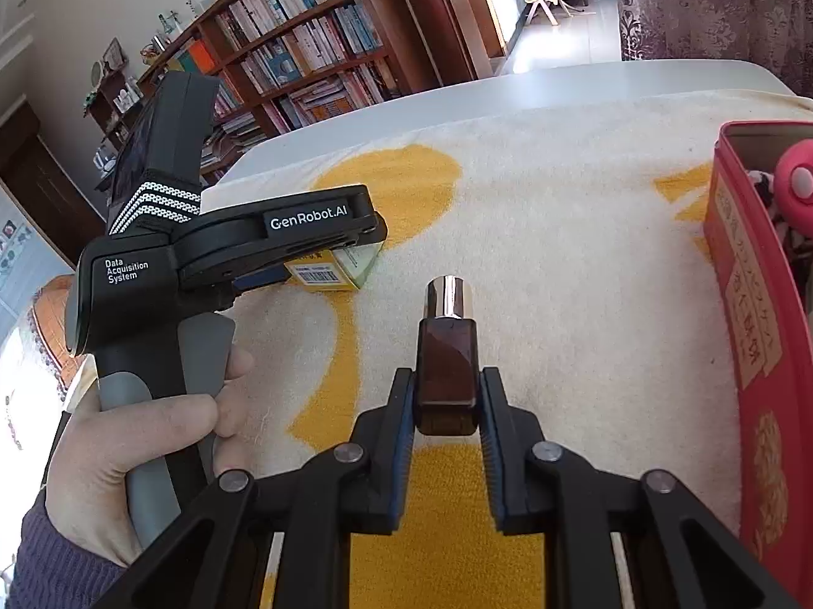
Question: How wide does the silver cap located at (449, 299) measure? Measure in mm.
Answer: 17 mm

Question: Please estimate how far the red tin container located at (761, 355) lies from the silver cap located at (449, 299).
[A] 115 mm
[B] 237 mm
Answer: [A] 115 mm

